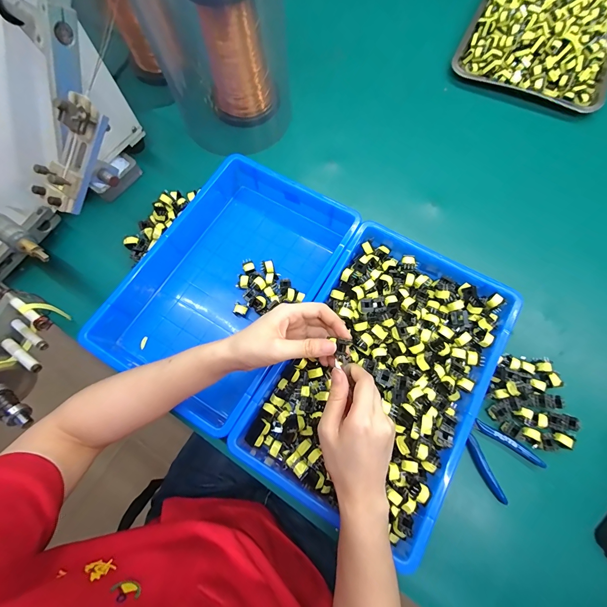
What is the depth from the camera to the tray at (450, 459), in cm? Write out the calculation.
Opposite edges: (466, 267), (314, 523)
Physical span across the view ≈ 40.6 cm
Apparent span = √((466 − 314)² + (523 − 267)²) = 298 px
Focal length ≈ 300 px
Distance = focal length × physical span ÷ apparent span = 300 × 40.6 ÷ 298 = 40.9 cm
